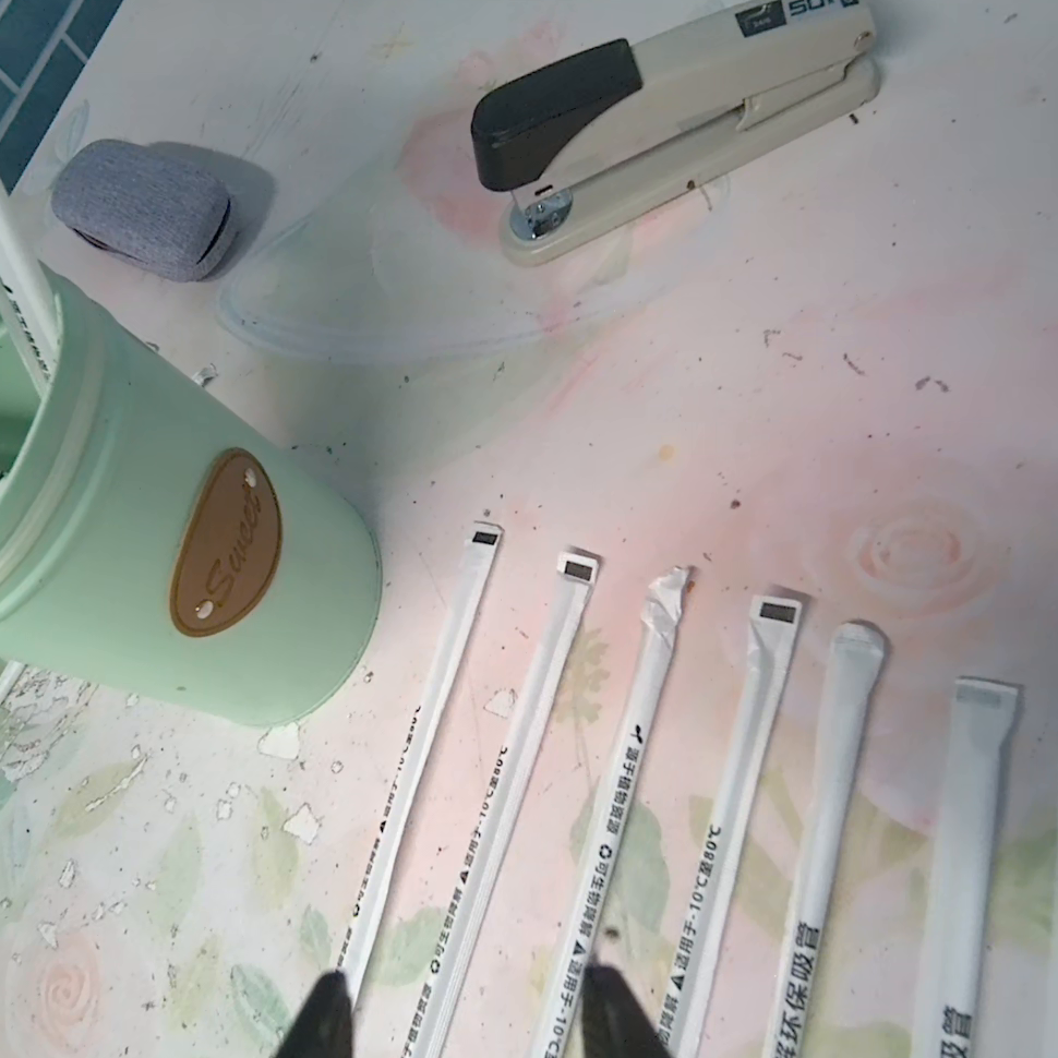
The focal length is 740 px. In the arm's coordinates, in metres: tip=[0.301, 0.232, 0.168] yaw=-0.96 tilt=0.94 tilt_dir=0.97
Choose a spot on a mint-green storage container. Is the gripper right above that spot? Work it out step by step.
Mint-green storage container: pixel (113, 534)
Spot straight below the gripper: (670, 950)
Offset right in the picture ~ -0.112 m
Offset up in the picture ~ 0.094 m
Picture right, in the arm's axes = (cos(yaw), sin(yaw)) = (cos(-0.96), sin(-0.96)) = (0.574, -0.819)
Picture up, in the arm's axes = (-sin(yaw), cos(yaw)) = (0.819, 0.574)
Move = offset right * picture right + offset up * picture up = -0.112 * (0.574, -0.819) + 0.094 * (0.819, 0.574) = (0.013, 0.146) m
Goal = tip + move = (0.301, 0.232) + (0.013, 0.146) = (0.314, 0.378) m
Distance to move = sqrt(0.013**2 + 0.146**2) = 0.147 m
Lined up (within 0.02 m)? 0.147 >= 0.02, so no
